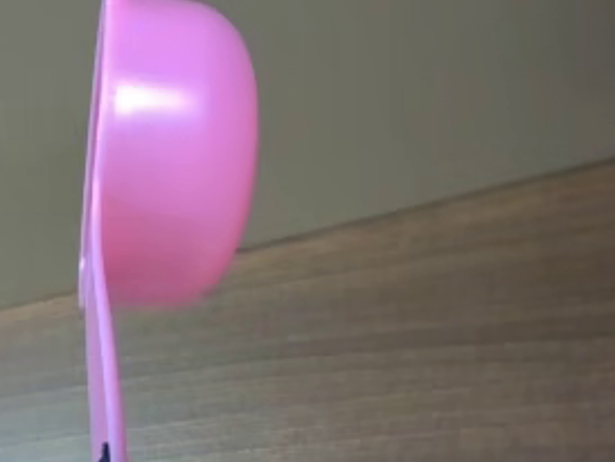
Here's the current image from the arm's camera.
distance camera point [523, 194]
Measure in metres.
around 0.546 meters
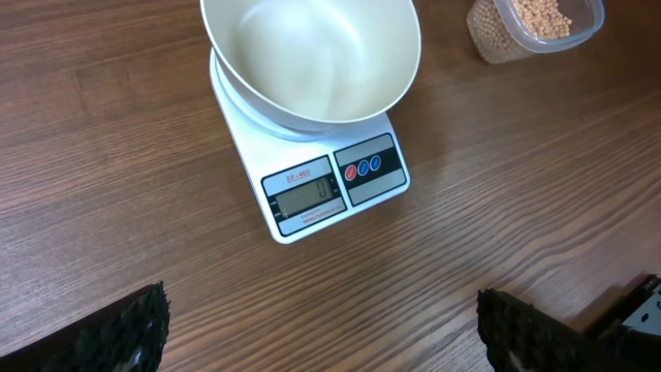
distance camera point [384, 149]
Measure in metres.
around 0.335 meters
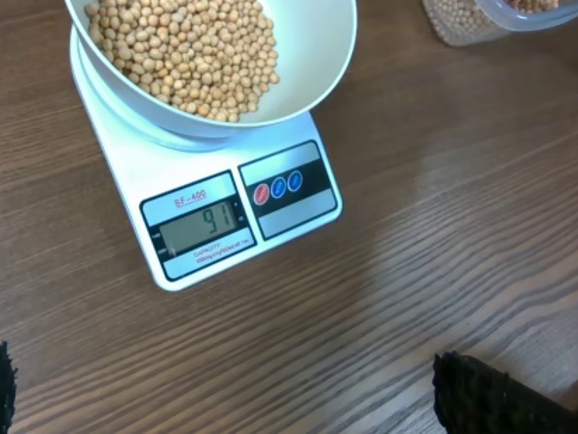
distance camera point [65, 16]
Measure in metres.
around 0.299 meters
